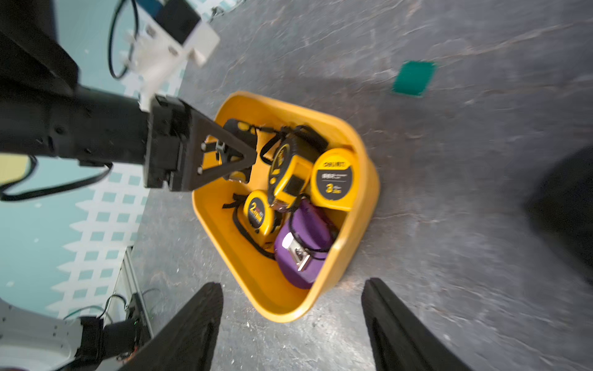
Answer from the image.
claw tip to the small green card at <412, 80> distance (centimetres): 20.2
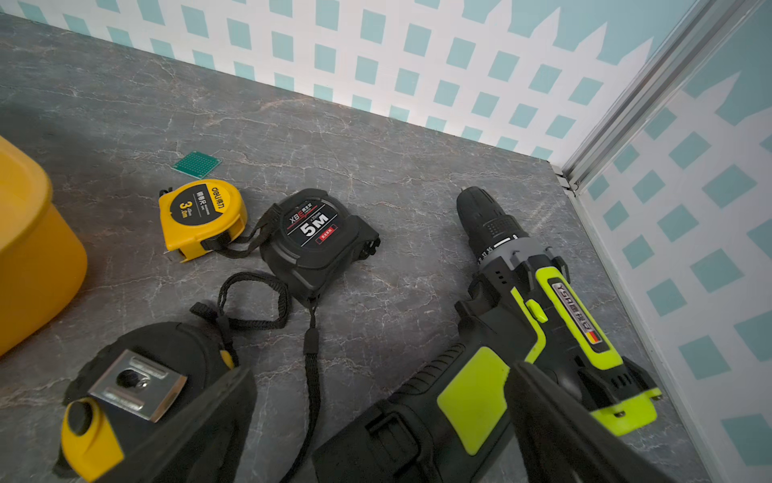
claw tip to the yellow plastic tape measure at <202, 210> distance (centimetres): 17.9
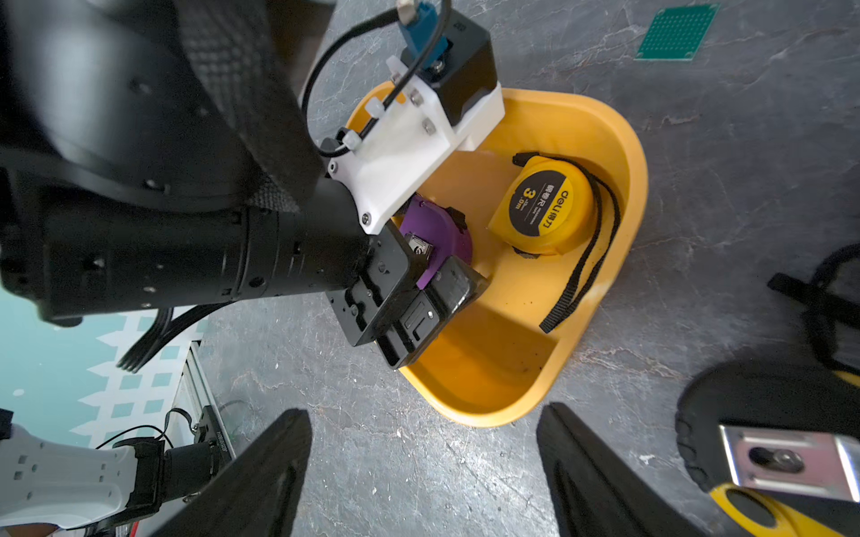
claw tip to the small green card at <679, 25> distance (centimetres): 25.0
